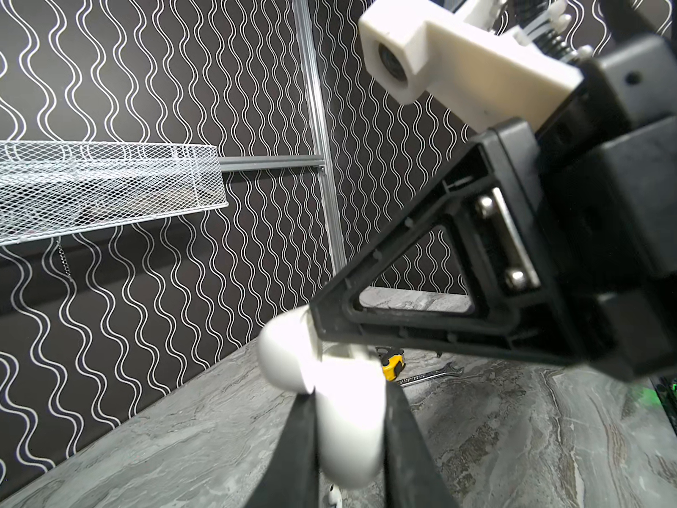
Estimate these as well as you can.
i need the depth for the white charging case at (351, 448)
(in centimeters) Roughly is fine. The white charging case at (351, 448) sits about 7cm away.
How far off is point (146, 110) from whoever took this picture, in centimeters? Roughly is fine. Its depth is about 57cm.
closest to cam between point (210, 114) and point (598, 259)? Point (598, 259) is closer.
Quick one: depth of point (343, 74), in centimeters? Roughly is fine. Roughly 83cm.
